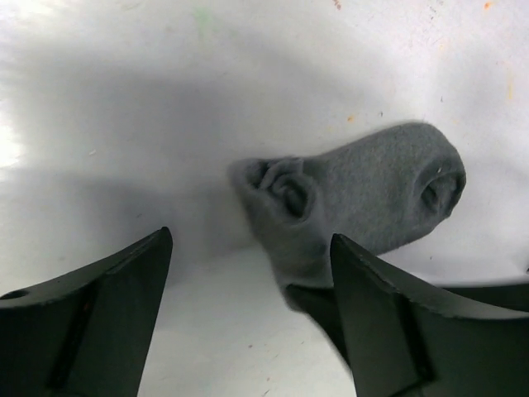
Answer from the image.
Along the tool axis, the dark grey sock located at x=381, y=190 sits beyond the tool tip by 5 cm.
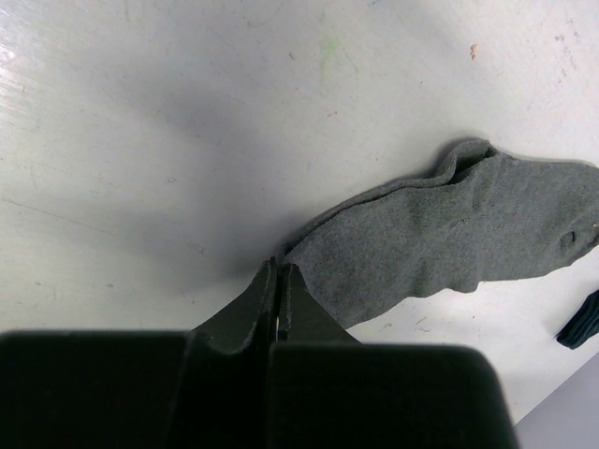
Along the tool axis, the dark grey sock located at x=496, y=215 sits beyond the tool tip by 6 cm.
